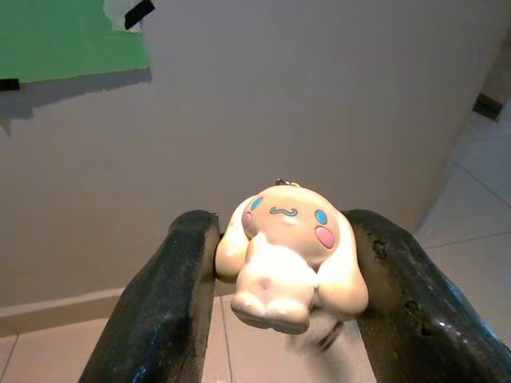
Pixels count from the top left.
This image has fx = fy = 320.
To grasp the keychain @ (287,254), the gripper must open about 3.8 centimetres.
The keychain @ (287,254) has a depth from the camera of 7.7 centimetres.
